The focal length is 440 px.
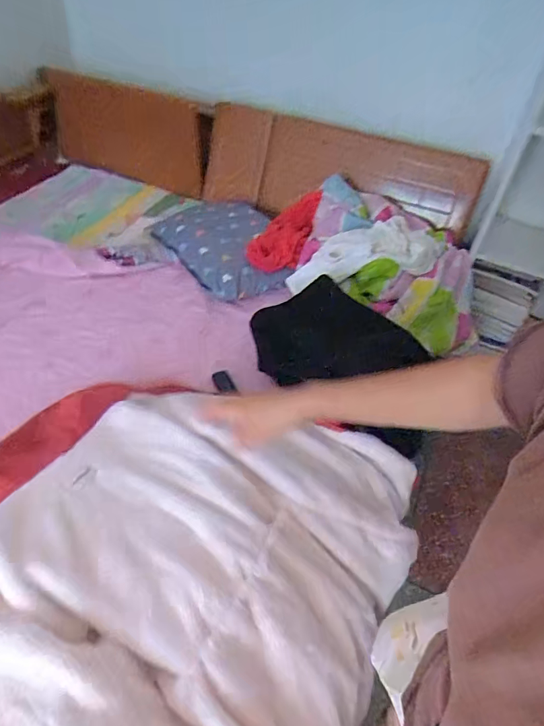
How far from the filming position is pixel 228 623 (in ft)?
2.085

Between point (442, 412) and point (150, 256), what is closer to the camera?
point (442, 412)

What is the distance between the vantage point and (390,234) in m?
1.264

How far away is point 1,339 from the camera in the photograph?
1.160 metres

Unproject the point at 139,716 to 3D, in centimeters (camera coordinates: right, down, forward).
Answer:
(-16.7, 44.5, 54.8)

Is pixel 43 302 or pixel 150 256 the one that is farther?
pixel 150 256

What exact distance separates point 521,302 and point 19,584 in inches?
57.51

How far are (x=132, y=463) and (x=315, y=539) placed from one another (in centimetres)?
36.6

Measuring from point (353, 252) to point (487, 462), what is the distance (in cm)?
61.1

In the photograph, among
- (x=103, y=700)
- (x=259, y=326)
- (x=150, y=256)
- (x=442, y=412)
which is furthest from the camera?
(x=150, y=256)

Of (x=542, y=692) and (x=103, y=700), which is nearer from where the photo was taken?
(x=542, y=692)

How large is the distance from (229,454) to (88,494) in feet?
0.856

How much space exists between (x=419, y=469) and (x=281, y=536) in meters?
0.342

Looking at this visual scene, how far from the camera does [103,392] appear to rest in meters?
0.955

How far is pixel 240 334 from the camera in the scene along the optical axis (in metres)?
1.237

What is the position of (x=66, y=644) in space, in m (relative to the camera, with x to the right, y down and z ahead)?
(-0.271, 0.372, 0.576)

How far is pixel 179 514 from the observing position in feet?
2.458

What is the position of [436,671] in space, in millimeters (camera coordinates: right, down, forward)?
(138, 259, 366)

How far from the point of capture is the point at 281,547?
724 millimetres

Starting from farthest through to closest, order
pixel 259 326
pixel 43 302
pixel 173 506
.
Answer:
pixel 43 302 → pixel 259 326 → pixel 173 506

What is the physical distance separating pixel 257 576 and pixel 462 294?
0.970 m

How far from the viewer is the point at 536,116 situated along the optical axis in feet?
3.557

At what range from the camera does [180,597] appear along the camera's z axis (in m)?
0.632
